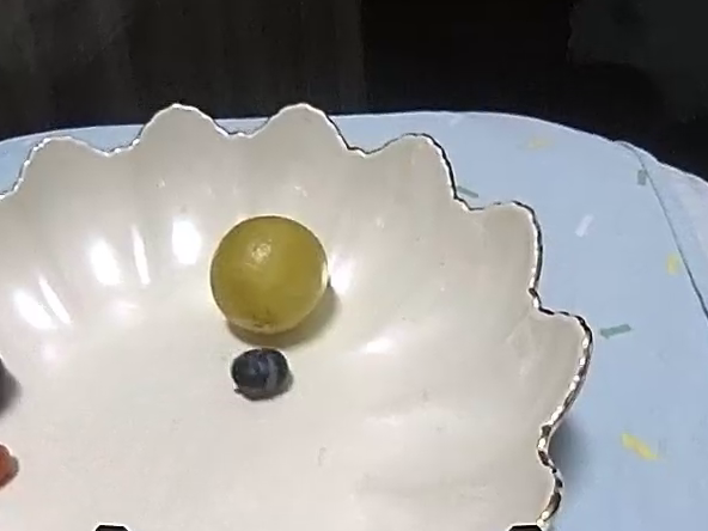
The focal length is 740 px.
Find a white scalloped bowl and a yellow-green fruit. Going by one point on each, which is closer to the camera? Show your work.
White scalloped bowl: pixel (316, 523), depth ≈ 24.8 cm
Yellow-green fruit: pixel (269, 264), depth ≈ 28.6 cm
Comparison: 24.8 < 28.6
Answer: white scalloped bowl
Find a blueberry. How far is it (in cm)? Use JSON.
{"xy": [262, 372], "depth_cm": 28.3}
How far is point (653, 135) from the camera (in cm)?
44.9
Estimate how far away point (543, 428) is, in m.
0.203
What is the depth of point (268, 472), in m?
0.266
